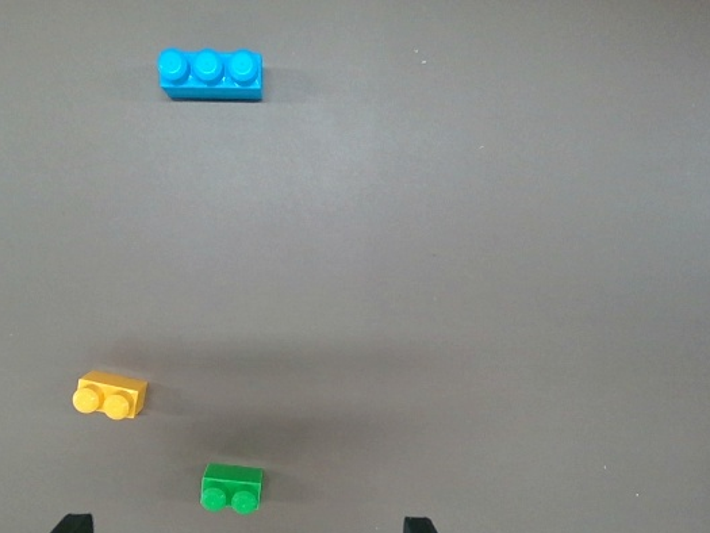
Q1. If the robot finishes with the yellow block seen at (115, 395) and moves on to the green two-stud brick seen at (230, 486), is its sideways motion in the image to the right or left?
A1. Right

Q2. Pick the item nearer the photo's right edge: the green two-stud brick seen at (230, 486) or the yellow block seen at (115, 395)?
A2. The green two-stud brick

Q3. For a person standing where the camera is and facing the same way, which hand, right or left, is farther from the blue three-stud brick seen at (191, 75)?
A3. Right

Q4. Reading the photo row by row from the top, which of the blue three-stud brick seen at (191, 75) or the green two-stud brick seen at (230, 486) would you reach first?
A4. The blue three-stud brick

